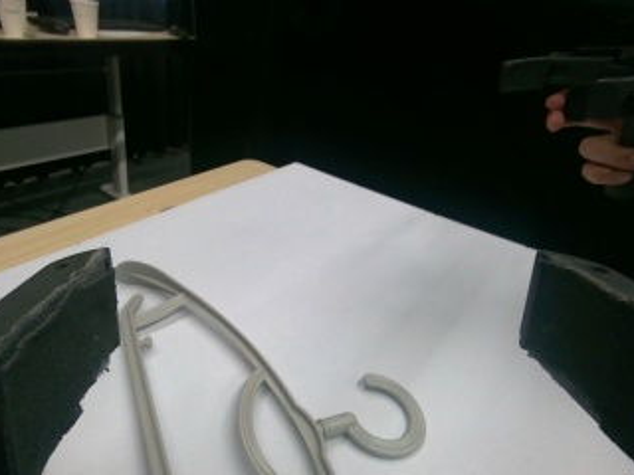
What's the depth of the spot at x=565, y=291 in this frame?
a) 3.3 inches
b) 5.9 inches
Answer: a
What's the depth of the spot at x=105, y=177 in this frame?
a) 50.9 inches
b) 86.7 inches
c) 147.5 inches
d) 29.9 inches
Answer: b
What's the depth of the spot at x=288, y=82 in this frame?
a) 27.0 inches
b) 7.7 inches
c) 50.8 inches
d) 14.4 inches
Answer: c
